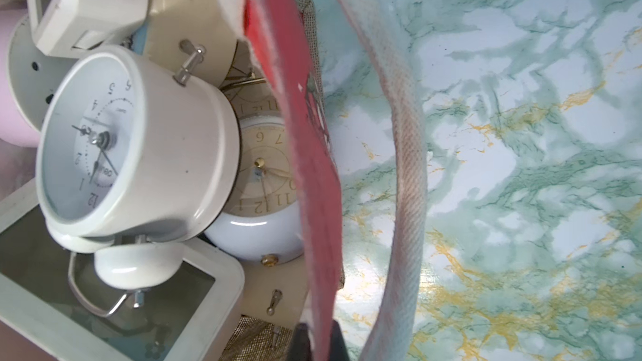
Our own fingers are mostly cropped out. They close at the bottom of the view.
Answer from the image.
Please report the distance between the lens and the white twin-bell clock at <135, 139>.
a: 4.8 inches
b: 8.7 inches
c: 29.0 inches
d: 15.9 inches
a: 4.8 inches

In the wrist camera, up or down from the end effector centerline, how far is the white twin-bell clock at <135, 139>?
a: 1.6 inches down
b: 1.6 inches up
b: 1.6 inches up

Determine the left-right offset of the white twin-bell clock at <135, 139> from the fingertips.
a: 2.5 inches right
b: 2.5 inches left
b: 2.5 inches left

